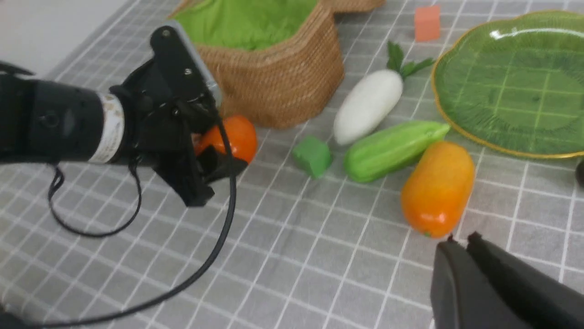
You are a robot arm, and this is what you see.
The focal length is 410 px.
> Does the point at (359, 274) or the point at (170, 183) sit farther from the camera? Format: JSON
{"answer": "point at (359, 274)"}
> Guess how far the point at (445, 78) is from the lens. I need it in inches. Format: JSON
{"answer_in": 21.4}
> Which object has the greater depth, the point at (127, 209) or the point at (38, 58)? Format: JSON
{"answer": "point at (38, 58)"}
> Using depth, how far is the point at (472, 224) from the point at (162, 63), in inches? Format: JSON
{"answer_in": 13.4}
